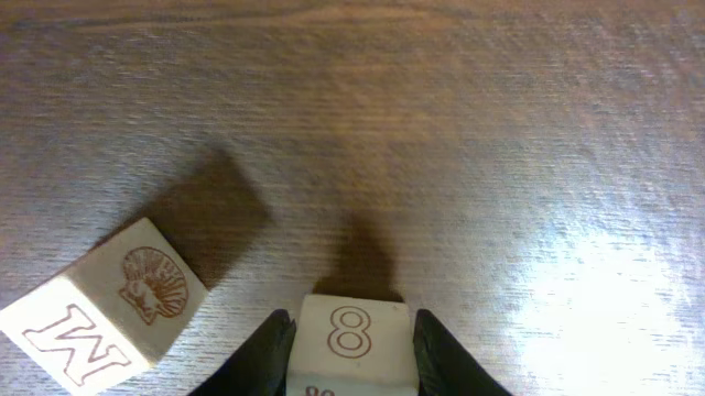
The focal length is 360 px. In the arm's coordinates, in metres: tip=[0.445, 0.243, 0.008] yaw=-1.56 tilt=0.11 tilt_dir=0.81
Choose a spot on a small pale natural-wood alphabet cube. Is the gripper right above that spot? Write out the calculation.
Small pale natural-wood alphabet cube: pixel (96, 323)
Spot straight below the gripper: (348, 328)
Error right in the picture ≈ -0.056 m
Error up in the picture ≈ 0.011 m
Picture right, in the arm's axes = (cos(yaw), sin(yaw)) = (cos(-1.56), sin(-1.56)) = (0.011, -1.000)
Picture up, in the arm's axes = (-sin(yaw), cos(yaw)) = (1.000, 0.011)
Move = error right * picture right + error up * picture up = -0.056 * (0.011, -1.000) + 0.011 * (1.000, 0.011) = (0.010, 0.056) m
New position = tip + move = (0.445, 0.243) + (0.010, 0.056) = (0.455, 0.299) m
Distance to move = sqrt(0.010^2 + 0.056^2) = 0.057 m
Lined up (within 0.02 m)? 0.057 >= 0.02, so no
